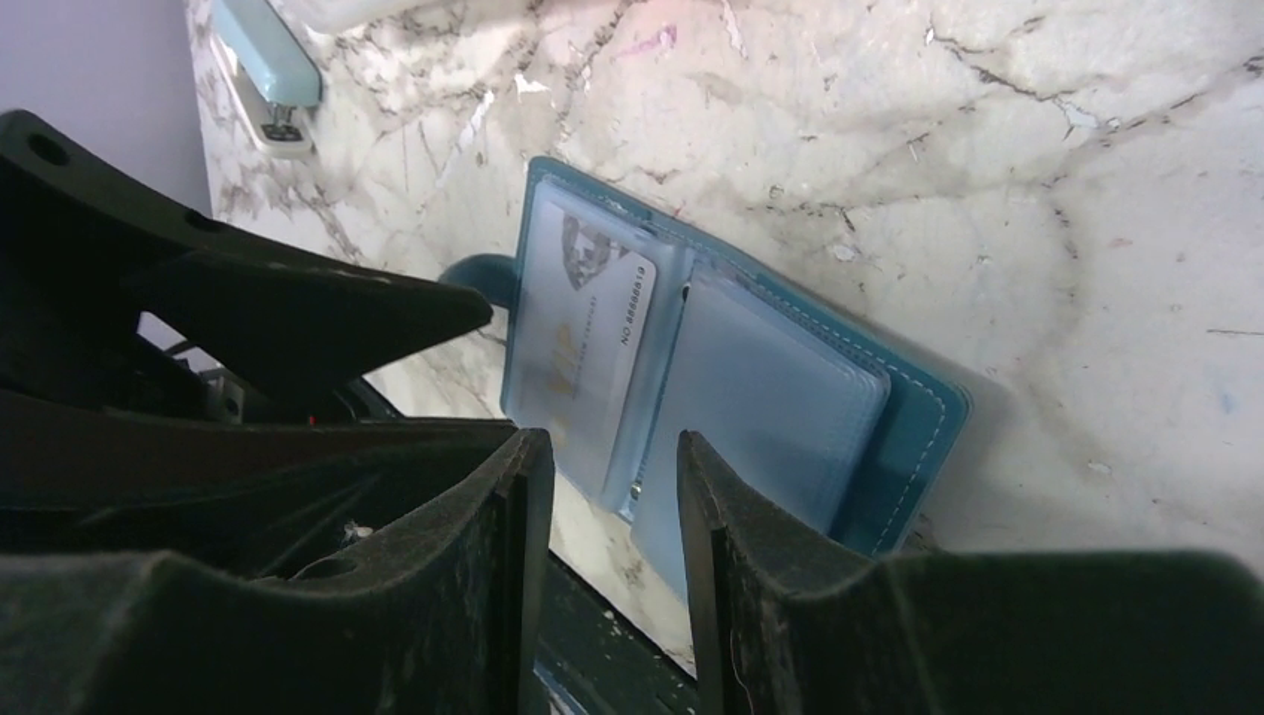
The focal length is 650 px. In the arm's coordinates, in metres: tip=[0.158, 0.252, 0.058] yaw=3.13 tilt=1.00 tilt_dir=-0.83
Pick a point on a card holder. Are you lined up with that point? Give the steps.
Card holder: pixel (670, 341)
Going straight down, the gripper lands at: (706, 414)
Error right in the image ≈ -0.020 m
Error up in the image ≈ 0.017 m
Image right, in the arm's axes = (cos(yaw), sin(yaw)) = (cos(3.13), sin(3.13)) = (-1.000, 0.012)
Image up, in the arm's axes = (-sin(yaw), cos(yaw)) = (-0.012, -1.000)
Move = error right × image right + error up × image up = -0.020 × (-1.000, 0.012) + 0.017 × (-0.012, -1.000) = (0.020, -0.017) m
Goal = tip + move = (0.158, 0.252) + (0.020, -0.017) = (0.178, 0.235) m
Length of the move = √(0.020² + (-0.017)²) = 0.026 m
Lined up (within 0.02 m)? 0.026 ≥ 0.02, so no
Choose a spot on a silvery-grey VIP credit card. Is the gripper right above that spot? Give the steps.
Silvery-grey VIP credit card: pixel (586, 291)
Going straight down, the gripper lands at: (706, 414)
Error right in the image ≈ -0.050 m
Error up in the image ≈ 0.029 m
Image right, in the arm's axes = (cos(yaw), sin(yaw)) = (cos(3.13), sin(3.13)) = (-1.000, 0.012)
Image up, in the arm's axes = (-sin(yaw), cos(yaw)) = (-0.012, -1.000)
Move = error right × image right + error up × image up = -0.050 × (-1.000, 0.012) + 0.029 × (-0.012, -1.000) = (0.050, -0.030) m
Goal = tip + move = (0.158, 0.252) + (0.050, -0.030) = (0.208, 0.222) m
Length of the move = √(0.050² + (-0.030)²) = 0.058 m
Lined up (within 0.02 m)? 0.058 ≥ 0.02, so no
